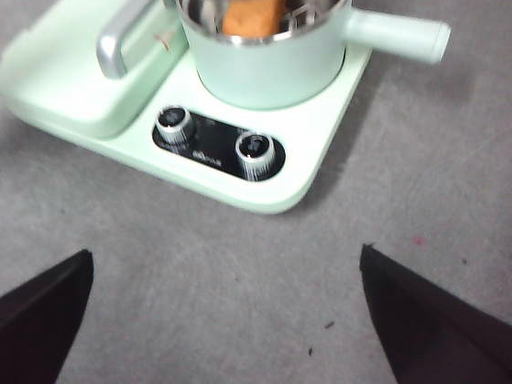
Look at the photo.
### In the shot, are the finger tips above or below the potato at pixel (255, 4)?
Below.

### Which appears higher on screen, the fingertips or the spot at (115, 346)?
The fingertips.

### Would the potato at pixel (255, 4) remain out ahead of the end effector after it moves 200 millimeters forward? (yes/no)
Yes.

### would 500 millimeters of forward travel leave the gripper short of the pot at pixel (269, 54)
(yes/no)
No.

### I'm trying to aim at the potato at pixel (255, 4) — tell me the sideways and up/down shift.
Right by 25 millimeters, up by 70 millimeters.

